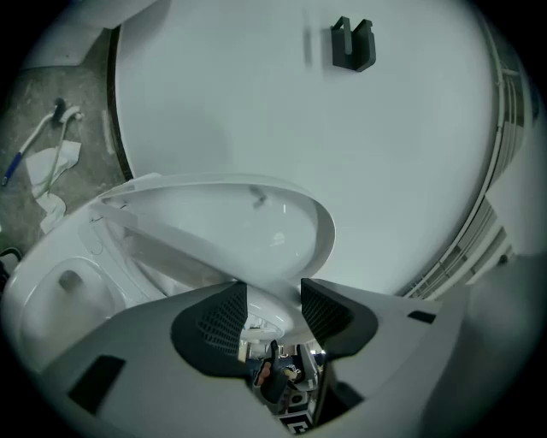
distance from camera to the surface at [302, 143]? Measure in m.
~0.387 meters
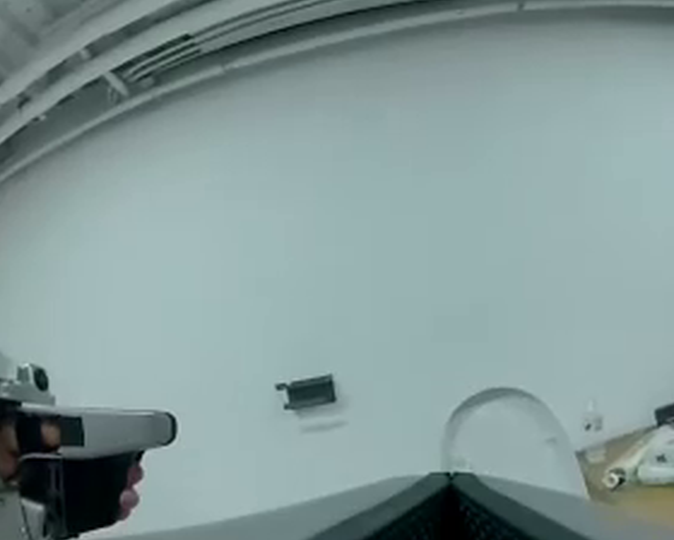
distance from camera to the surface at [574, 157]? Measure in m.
~1.146 meters
